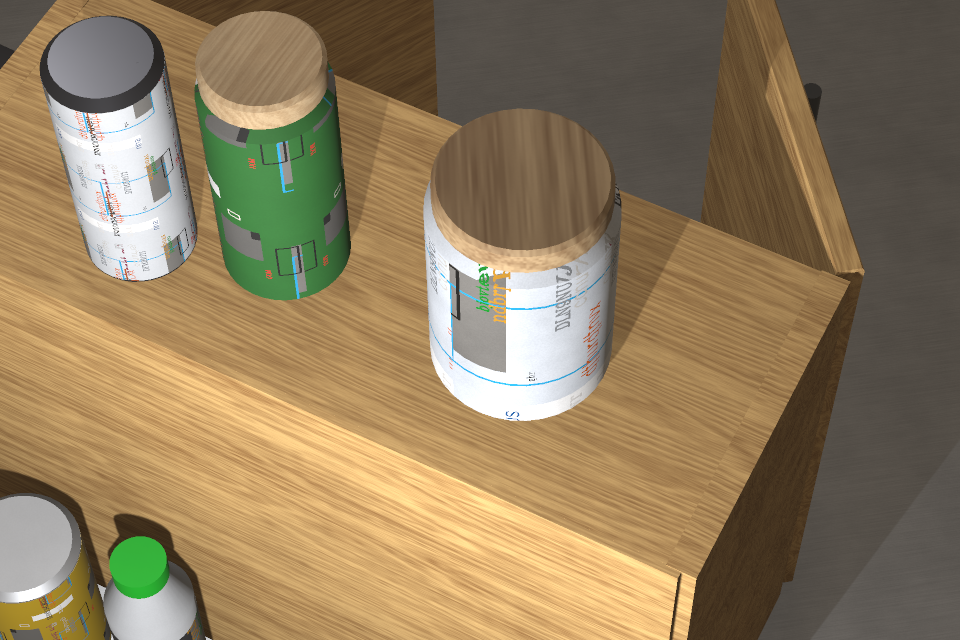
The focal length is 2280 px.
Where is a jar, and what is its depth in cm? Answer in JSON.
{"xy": [273, 154], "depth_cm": 95.9}
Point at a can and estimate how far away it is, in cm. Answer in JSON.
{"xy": [120, 146], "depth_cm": 97.4}
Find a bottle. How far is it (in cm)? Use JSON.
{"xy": [149, 595], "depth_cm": 119.1}
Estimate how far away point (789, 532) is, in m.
1.24
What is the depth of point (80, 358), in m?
1.10
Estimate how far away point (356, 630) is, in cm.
119.9
